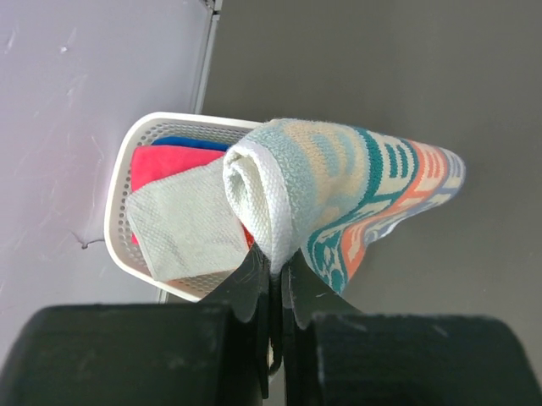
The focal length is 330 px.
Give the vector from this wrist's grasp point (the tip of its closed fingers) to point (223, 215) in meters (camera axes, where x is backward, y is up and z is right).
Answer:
(-0.237, 0.005, -0.057)

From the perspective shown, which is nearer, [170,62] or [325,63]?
[325,63]

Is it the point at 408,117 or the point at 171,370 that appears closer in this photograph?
the point at 171,370

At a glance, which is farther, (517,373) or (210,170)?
(210,170)

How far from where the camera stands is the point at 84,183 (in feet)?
1.580

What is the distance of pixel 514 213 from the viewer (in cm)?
37.0

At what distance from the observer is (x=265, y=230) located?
0.112m

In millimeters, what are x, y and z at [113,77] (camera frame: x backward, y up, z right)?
(-491, 186, -234)

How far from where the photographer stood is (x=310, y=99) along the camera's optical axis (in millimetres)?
487

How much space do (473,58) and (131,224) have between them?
46.5 cm

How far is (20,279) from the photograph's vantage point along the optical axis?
42.7 cm

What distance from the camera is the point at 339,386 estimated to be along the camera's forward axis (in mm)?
30

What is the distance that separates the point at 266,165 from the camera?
0.111 metres

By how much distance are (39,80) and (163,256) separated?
0.262 metres

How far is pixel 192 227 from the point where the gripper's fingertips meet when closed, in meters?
0.274

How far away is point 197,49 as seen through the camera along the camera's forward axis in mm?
631

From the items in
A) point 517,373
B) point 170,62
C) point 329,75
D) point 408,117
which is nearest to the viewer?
point 517,373

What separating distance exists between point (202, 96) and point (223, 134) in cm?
15.5

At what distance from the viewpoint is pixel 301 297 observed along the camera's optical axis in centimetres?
8.3

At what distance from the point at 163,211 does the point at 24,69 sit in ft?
0.747

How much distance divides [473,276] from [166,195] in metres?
0.377

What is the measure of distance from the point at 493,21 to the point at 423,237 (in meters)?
0.271

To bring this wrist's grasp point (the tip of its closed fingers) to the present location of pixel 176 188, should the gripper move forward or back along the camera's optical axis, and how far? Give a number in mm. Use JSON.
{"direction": "forward", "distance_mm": 259}

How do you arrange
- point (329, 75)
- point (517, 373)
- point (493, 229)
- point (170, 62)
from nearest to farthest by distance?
point (517, 373)
point (493, 229)
point (329, 75)
point (170, 62)

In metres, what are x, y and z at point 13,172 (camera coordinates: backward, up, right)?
(-0.398, 0.037, -0.308)

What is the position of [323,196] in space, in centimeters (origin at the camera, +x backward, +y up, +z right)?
(-13.1, 0.3, 2.0)

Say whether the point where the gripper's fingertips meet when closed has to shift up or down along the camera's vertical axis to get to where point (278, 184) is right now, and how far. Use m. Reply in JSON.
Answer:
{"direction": "up", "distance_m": 0.025}
